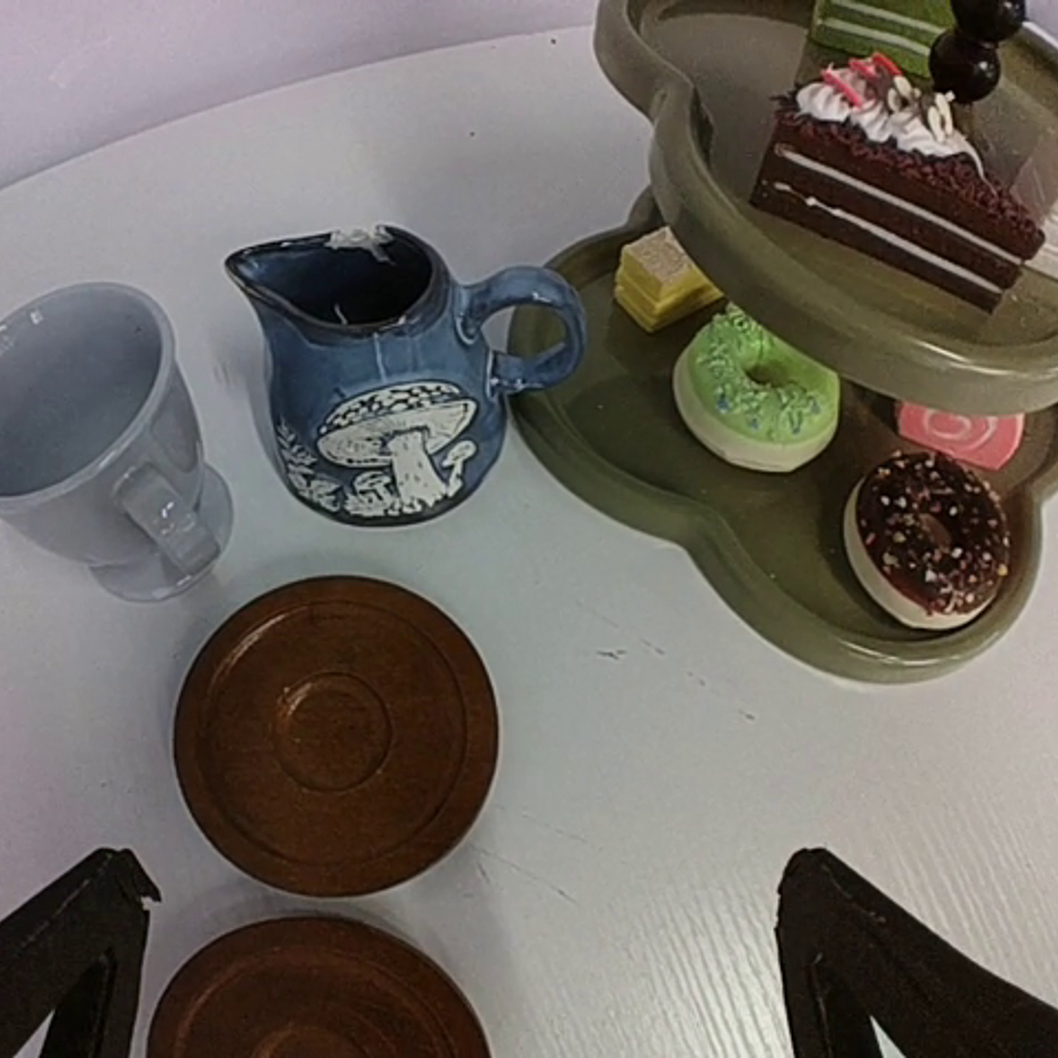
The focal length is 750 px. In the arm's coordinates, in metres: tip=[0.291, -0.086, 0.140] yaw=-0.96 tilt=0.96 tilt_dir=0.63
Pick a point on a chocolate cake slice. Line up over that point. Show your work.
Chocolate cake slice: pixel (884, 177)
Where the gripper would land: (478, 905)
Error right in the image ≈ 0.097 m
Error up in the image ≈ 0.141 m
Image right, in the arm's axes = (cos(yaw), sin(yaw)) = (cos(-0.96), sin(-0.96)) = (0.574, -0.819)
Image up, in the arm's axes = (-sin(yaw), cos(yaw)) = (0.819, 0.574)
Move = error right × image right + error up × image up = 0.097 × (0.574, -0.819) + 0.141 × (0.819, 0.574) = (0.171, 0.001) m
New position = tip + move = (0.291, -0.086) + (0.171, 0.001) = (0.462, -0.085) m
Distance to move = √(0.171² + 0.001²) = 0.171 m
Lined up already (within 0.02 m)? 0.171 ≥ 0.02, so no
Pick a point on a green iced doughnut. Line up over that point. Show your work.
Green iced doughnut: pixel (757, 393)
Where the gripper would land: (478, 905)
Error right in the image ≈ 0.103 m
Error up in the image ≈ 0.168 m
Image right, in the arm's axes = (cos(yaw), sin(yaw)) = (cos(-0.96), sin(-0.96)) = (0.574, -0.819)
Image up, in the arm's axes = (-sin(yaw), cos(yaw)) = (0.819, 0.574)
Move = error right × image right + error up × image up = 0.103 × (0.574, -0.819) + 0.168 × (0.819, 0.574) = (0.197, 0.012) m
New position = tip + move = (0.291, -0.086) + (0.197, 0.012) = (0.488, -0.074) m
Distance to move = √(0.197² + 0.012²) = 0.197 m
Lined up already (within 0.02 m)? 0.197 ≥ 0.02, so no
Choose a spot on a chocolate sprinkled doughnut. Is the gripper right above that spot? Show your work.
Chocolate sprinkled doughnut: pixel (929, 530)
Where the gripper would land: (478, 905)
Error right in the image ≈ 0.165 m
Error up in the image ≈ 0.114 m
Image right, in the arm's axes = (cos(yaw), sin(yaw)) = (cos(-0.96), sin(-0.96)) = (0.574, -0.819)
Image up, in the arm's axes = (-sin(yaw), cos(yaw)) = (0.819, 0.574)
Move = error right × image right + error up × image up = 0.165 × (0.574, -0.819) + 0.114 × (0.819, 0.574) = (0.188, -0.070) m
New position = tip + move = (0.291, -0.086) + (0.188, -0.070) = (0.479, -0.156) m
Distance to move = √(0.188² + (-0.070)²) = 0.201 m
Lined up (within 0.02 m)? 0.201 ≥ 0.02, so no
